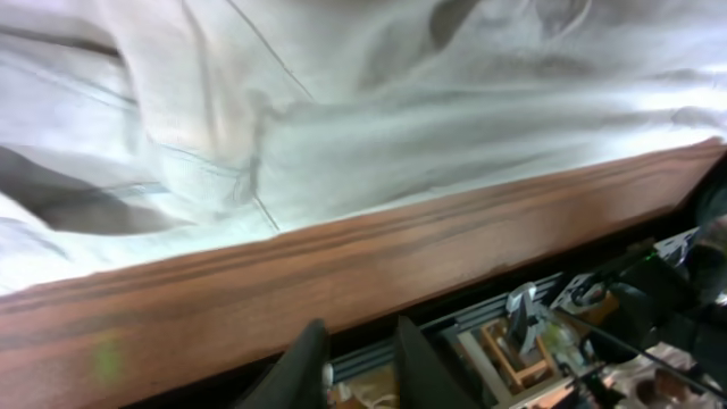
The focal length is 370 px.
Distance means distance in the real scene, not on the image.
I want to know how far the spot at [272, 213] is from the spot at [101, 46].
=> 3 inches
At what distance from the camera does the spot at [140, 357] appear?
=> 8 inches
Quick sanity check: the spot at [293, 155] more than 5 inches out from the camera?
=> yep
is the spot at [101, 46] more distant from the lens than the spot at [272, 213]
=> nope
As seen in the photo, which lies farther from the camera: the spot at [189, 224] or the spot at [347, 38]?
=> the spot at [189, 224]
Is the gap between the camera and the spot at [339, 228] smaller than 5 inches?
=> nope
